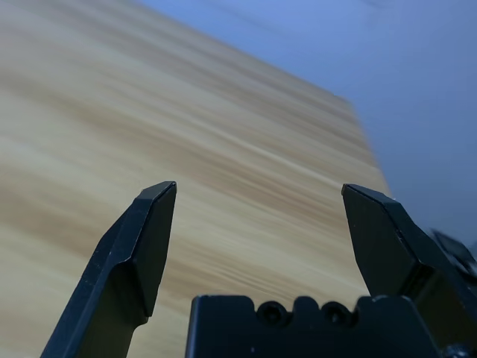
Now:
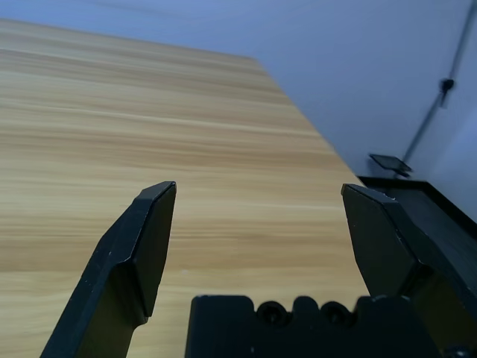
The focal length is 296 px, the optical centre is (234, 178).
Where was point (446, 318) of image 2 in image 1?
on the gripper
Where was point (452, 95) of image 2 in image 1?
out of view
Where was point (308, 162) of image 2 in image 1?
hidden
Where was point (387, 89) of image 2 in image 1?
out of view
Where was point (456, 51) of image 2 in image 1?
out of view
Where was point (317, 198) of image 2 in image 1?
hidden
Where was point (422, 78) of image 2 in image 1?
out of view
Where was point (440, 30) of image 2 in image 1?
out of view
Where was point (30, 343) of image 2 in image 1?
hidden
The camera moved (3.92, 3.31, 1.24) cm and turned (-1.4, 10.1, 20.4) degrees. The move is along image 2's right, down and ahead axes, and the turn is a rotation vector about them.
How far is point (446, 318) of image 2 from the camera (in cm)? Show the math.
Match in image 1: it moves with the camera, so can't triangulate
Depth ~ 7.4 cm
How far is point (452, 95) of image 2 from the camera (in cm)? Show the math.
Match in image 1: out of view, so can't triangulate
Depth ~ 135.1 cm
